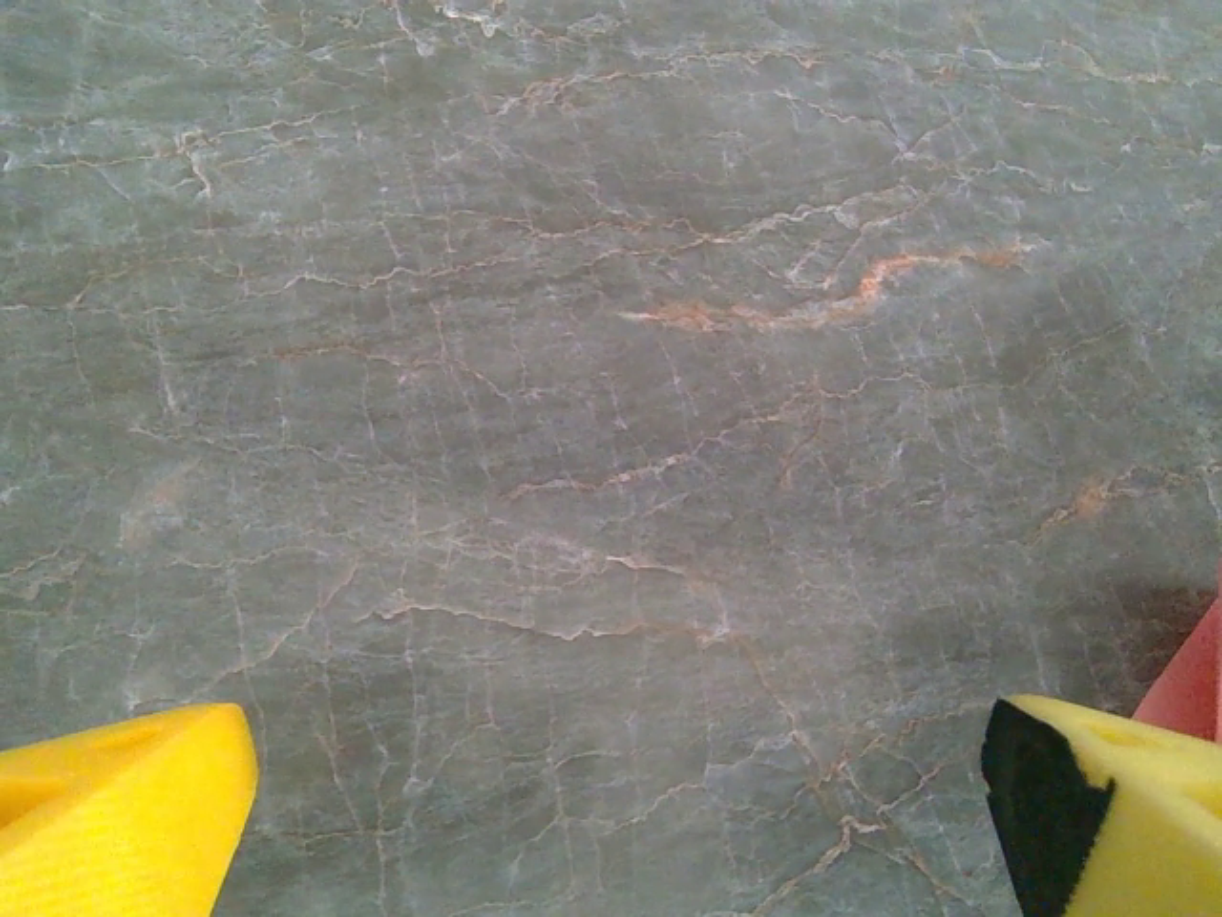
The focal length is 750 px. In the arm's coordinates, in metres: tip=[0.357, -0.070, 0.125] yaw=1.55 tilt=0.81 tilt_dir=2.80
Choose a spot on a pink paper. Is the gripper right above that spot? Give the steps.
Pink paper: at (1180, 702)
Going straight down, the gripper lands at: (481, 720)
Gap right in the picture ≈ 0.238 m
Gap up in the picture ≈ 0.003 m
Picture right, in the arm's axes = (cos(yaw), sin(yaw)) = (cos(1.55), sin(1.55)) = (0.021, 1.000)
Picture up, in the arm's axes = (-sin(yaw), cos(yaw)) = (-1.000, 0.021)
Move = gap right × picture right + gap up × picture up = 0.238 × (0.021, 1.000) + 0.003 × (-1.000, 0.021) = (0.002, 0.238) m
Target = tip + move = (0.357, -0.070) + (0.002, 0.238) = (0.359, 0.168) m
Distance to move = √(0.002² + 0.238²) = 0.238 m
Lined up (within 0.02 m)? 0.238 ≥ 0.02, so no
